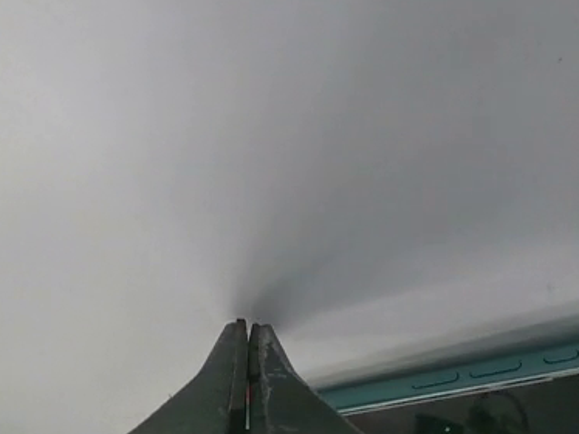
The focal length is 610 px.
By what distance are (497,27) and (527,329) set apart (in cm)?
6.8

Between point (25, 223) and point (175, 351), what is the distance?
5.0 centimetres

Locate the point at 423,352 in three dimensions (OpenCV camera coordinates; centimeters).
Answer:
(3.2, 3.2, 14.4)

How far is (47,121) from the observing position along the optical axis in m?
0.123

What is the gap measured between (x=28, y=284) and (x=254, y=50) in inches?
3.55

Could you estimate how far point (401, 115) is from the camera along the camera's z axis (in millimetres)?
110

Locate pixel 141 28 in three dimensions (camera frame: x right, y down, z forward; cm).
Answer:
(-2.6, -3.3, 10.9)

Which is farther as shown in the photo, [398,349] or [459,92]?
[398,349]

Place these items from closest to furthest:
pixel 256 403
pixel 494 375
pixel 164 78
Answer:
pixel 256 403 → pixel 164 78 → pixel 494 375

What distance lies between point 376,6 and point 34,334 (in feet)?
0.417

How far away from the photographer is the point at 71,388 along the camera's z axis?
0.585 feet

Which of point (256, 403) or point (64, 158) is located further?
point (64, 158)

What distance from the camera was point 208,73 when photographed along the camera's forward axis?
0.112m

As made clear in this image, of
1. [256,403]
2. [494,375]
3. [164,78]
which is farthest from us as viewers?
[494,375]

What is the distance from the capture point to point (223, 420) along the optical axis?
8.4 centimetres

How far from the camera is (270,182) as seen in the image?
0.404 feet

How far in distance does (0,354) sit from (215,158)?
0.104 metres

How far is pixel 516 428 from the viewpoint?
5.53 inches

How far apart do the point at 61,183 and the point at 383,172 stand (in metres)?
0.070

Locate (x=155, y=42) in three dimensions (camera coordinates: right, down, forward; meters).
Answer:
(-0.024, -0.031, 0.110)

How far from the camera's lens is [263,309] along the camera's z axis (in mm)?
144

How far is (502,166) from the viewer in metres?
0.113
